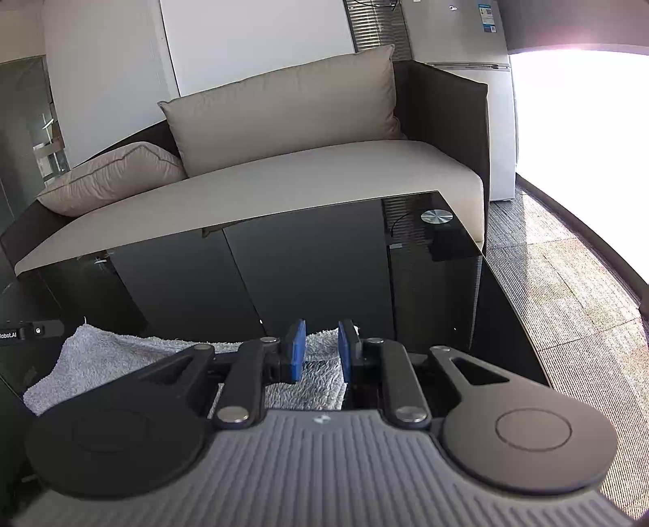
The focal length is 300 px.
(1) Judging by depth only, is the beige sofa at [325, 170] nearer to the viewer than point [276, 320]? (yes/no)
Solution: No
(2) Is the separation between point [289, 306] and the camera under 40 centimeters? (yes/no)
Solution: Yes
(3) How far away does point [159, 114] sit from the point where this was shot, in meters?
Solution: Around 1.353 meters
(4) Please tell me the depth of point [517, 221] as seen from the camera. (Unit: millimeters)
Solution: Around 1159 millimeters
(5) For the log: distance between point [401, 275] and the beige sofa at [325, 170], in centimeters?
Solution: Around 54.4 centimeters
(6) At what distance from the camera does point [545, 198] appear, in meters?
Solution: Around 1.216 meters
